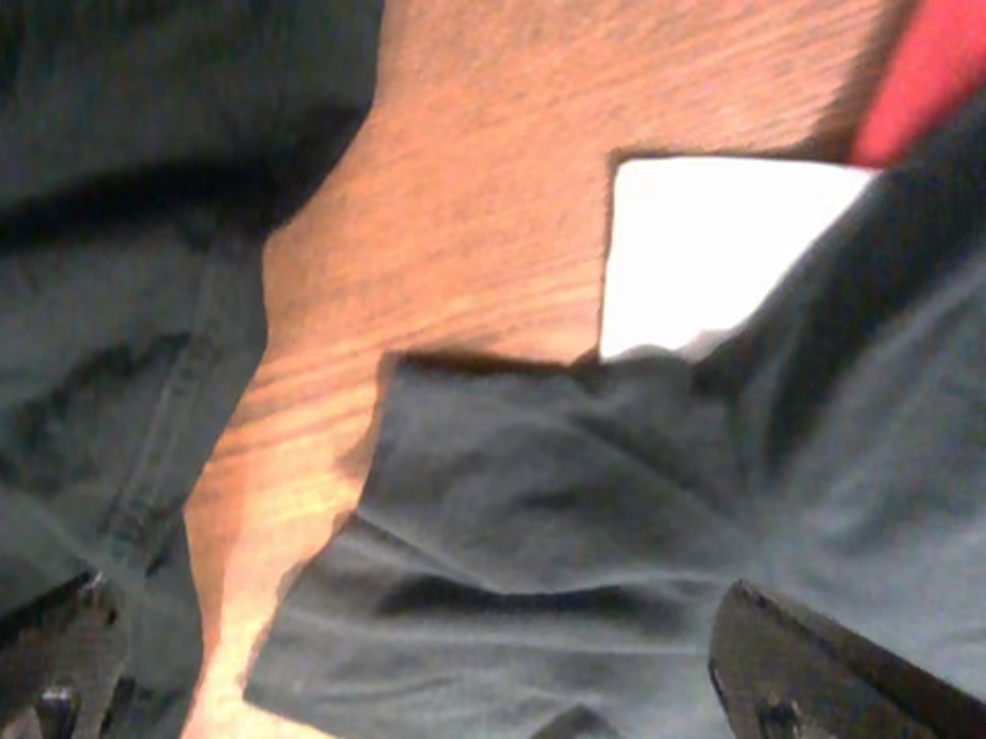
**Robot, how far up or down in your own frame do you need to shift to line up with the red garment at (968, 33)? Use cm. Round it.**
up: 8 centimetres

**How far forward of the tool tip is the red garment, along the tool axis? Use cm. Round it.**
12 centimetres

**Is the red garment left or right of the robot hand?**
right

